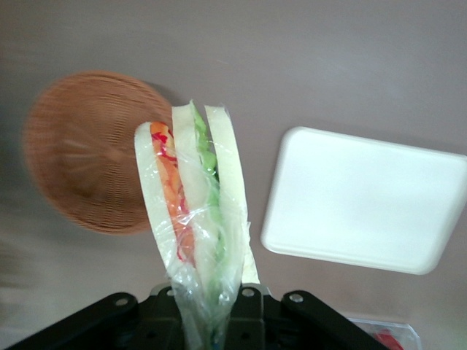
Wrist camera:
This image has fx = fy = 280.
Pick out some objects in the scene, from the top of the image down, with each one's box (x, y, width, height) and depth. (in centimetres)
brown wicker basket: [23, 71, 148, 163]; 52.2 cm
white rectangular tray: [261, 128, 206, 146]; 56.8 cm
clear plastic container: [349, 318, 73, 32]; 66.3 cm

